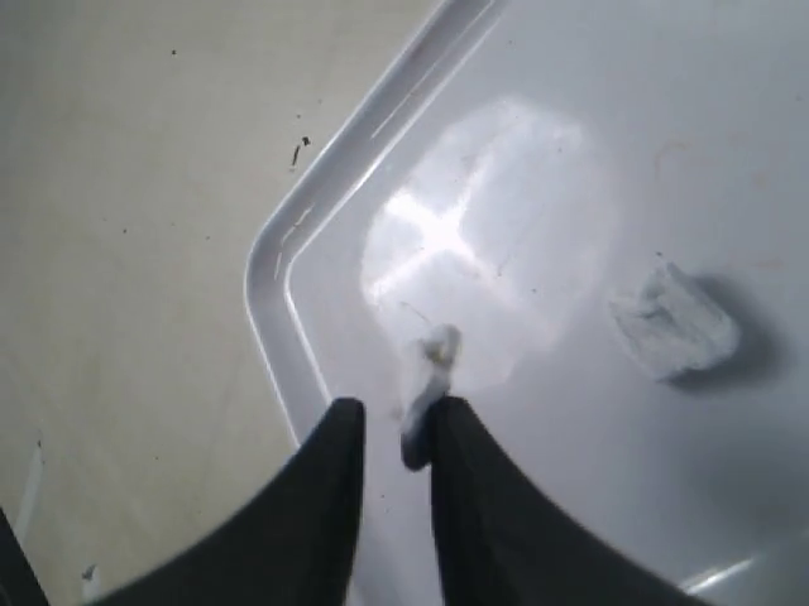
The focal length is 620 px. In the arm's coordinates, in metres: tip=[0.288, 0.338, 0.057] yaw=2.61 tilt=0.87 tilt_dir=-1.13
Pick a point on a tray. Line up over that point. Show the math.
Tray: at (546, 145)
Going straight down, the gripper lands at: (564, 414)
Error right in the image ≈ -0.006 m
Error up in the image ≈ 0.075 m
Image right, in the arm's axes = (cos(yaw), sin(yaw)) = (cos(2.61), sin(2.61)) = (-0.862, 0.507)
Image up, in the arm's axes = (-sin(yaw), cos(yaw)) = (-0.507, -0.862)
Move = error right × image right + error up × image up = -0.006 × (-0.862, 0.507) + 0.075 × (-0.507, -0.862) = (-0.033, -0.068) m
Goal = tip + move = (0.288, 0.338) + (-0.033, -0.068) = (0.255, 0.270) m
Distance to move = √((-0.033)² + (-0.068)²) = 0.076 m
Lined up to begin with (within 0.02 m)? 0.076 ≥ 0.02, so no
